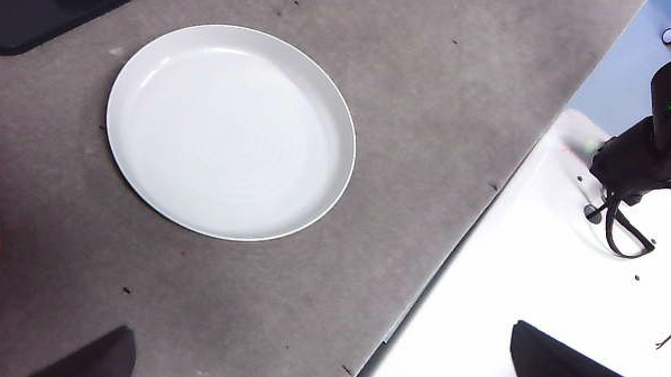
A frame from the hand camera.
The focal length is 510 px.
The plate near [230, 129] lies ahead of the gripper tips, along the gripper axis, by 11.6 inches.
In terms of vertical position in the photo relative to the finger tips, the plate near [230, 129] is further up.
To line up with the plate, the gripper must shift left.
